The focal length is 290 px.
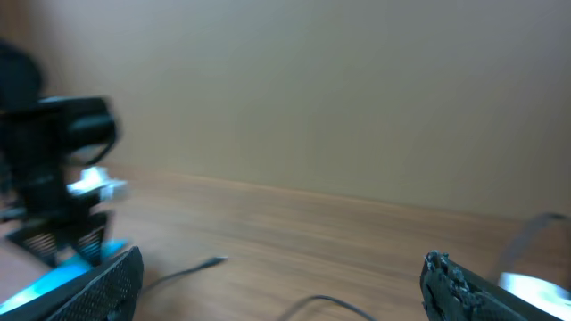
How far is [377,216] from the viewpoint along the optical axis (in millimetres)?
565

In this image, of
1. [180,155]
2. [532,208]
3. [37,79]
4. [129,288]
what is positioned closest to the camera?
[129,288]

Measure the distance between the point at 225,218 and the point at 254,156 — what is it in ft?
0.662

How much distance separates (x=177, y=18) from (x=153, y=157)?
40.1 centimetres

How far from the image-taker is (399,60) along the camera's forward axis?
0.541 meters

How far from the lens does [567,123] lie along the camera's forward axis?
1.562 feet

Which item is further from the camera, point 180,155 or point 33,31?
point 33,31

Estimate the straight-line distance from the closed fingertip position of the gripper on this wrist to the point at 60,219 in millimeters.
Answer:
339

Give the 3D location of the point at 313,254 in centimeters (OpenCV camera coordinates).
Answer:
(4.9, 14.9, 45.4)

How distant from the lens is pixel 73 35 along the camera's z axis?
0.850 meters

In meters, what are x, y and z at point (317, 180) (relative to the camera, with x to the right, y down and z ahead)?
(0.081, 0.049, 0.680)

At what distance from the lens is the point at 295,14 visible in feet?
1.924

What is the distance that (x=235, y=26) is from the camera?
25.34 inches

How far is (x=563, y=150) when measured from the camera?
0.489 m

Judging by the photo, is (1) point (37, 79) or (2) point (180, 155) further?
(2) point (180, 155)

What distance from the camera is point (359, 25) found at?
1.796 ft

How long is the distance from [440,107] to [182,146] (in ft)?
2.104

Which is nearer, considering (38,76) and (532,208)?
(38,76)

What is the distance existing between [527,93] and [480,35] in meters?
0.126

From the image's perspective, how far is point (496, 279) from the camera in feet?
1.269

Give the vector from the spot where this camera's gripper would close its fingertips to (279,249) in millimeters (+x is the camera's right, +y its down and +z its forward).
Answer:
(-5, 111, 375)

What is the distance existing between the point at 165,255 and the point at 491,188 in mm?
599

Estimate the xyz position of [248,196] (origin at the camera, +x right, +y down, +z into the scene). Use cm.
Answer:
(-7.9, 8.6, 67.0)

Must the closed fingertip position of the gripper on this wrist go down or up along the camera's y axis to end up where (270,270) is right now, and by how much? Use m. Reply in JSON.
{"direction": "down", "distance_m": 0.127}

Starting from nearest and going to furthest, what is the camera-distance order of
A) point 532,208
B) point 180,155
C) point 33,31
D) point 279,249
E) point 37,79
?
1. point 37,79
2. point 279,249
3. point 532,208
4. point 180,155
5. point 33,31

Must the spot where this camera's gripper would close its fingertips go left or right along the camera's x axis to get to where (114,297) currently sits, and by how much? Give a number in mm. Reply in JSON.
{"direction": "left", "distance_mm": 46}

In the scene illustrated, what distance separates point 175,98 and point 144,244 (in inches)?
16.59
